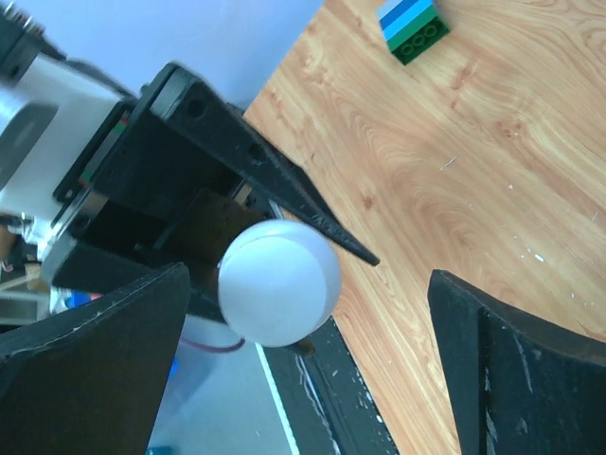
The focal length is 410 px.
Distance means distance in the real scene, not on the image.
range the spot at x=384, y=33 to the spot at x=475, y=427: 47 cm
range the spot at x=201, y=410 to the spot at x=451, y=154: 50 cm
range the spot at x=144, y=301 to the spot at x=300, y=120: 53 cm
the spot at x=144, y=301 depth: 12 cm
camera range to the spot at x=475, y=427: 10 cm
